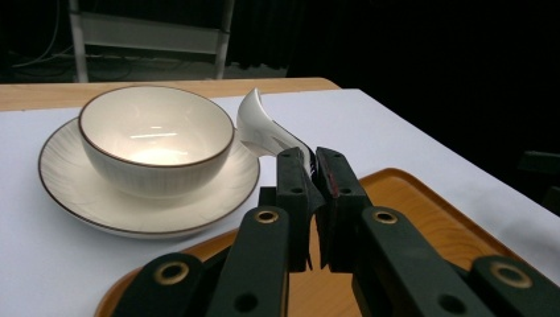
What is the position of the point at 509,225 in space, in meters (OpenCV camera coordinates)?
(0.337, 0.098, 0.419)

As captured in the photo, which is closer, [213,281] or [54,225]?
[213,281]

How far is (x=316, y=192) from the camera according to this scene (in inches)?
3.52

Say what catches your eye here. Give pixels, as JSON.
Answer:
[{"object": "white spoon", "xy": [264, 130]}]

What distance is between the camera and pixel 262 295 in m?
0.047

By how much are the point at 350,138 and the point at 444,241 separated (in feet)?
0.647

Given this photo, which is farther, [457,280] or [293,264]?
[293,264]

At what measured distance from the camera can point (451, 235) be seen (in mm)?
355

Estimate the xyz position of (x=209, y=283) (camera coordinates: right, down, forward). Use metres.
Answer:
(-0.015, 0.026, 0.059)

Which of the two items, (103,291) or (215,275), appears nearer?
(215,275)

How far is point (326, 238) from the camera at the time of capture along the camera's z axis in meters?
0.081

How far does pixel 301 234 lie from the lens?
0.076 meters

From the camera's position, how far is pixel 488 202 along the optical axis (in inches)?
17.67

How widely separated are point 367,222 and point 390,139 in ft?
1.566

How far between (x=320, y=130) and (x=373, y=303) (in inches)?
15.48

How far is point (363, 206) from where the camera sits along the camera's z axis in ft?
0.247

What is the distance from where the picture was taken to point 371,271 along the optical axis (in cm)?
6.7

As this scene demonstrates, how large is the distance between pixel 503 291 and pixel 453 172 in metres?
0.513
